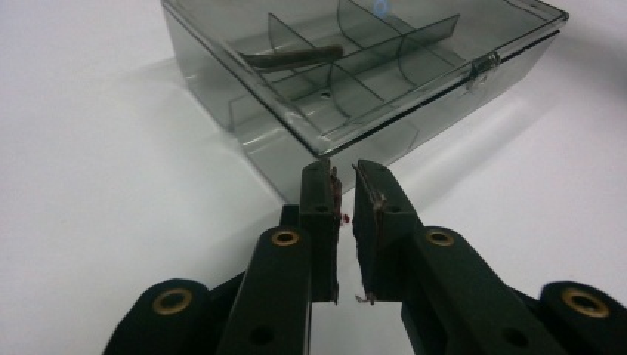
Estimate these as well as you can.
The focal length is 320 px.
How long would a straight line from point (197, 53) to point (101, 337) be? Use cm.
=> Around 11.8 centimeters
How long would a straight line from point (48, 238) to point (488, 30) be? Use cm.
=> Around 26.7 centimeters
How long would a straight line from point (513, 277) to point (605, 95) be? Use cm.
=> Around 18.7 centimeters
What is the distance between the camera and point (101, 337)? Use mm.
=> Around 106 millimeters
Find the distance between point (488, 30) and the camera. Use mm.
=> Around 213 millimeters
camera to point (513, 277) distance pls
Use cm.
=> Around 13.5 centimeters
